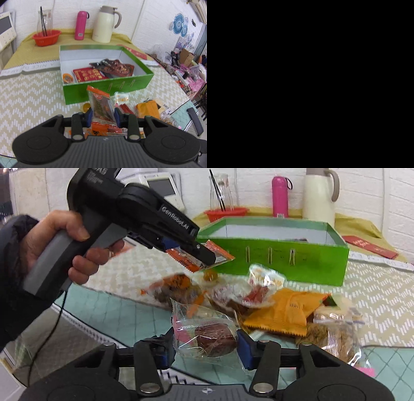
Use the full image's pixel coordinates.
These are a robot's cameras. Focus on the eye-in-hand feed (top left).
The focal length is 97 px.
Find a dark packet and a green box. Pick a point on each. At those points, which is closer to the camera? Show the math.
Dark packet: at (116, 67), depth ≈ 33.1 cm
Green box: at (107, 84), depth ≈ 22.2 cm
Comparison: 22.2 < 33.1
Closer: green box
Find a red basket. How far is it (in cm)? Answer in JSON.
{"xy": [46, 37], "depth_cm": 36.7}
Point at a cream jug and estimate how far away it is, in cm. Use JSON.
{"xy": [106, 25], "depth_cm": 51.8}
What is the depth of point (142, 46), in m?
0.886
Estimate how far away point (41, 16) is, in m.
0.305
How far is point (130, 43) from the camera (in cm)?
74.0
